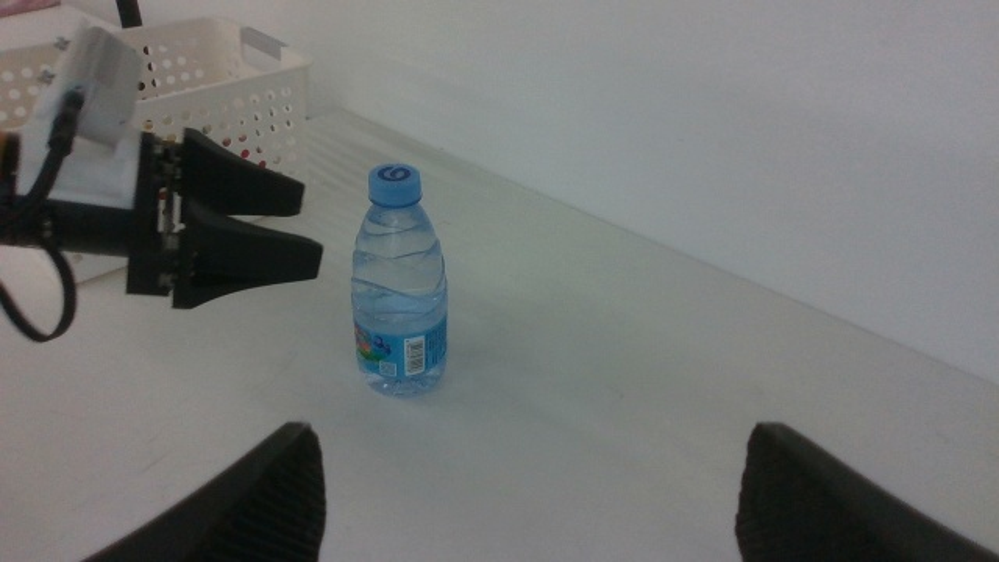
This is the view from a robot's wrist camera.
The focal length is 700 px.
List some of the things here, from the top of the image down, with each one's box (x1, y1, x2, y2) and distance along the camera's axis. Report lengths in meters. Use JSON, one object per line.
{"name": "white plastic basket", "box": [0, 19, 311, 281], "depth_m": 0.594}
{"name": "clear plastic water bottle", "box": [351, 164, 448, 397], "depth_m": 0.443}

